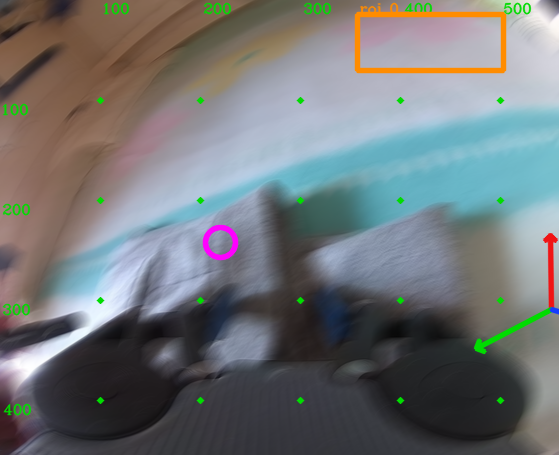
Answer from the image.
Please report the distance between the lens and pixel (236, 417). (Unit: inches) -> 1.8 inches.
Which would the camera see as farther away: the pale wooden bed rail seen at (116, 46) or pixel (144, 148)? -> The pale wooden bed rail seen at (116, 46).
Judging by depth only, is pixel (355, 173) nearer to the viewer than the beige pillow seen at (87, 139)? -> Yes.
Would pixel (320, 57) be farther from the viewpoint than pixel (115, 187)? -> No.
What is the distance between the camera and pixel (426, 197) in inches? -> 7.5 inches.
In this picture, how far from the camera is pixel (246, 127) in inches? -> 13.9 inches.
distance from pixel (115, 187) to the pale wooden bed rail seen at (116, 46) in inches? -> 41.8 inches.
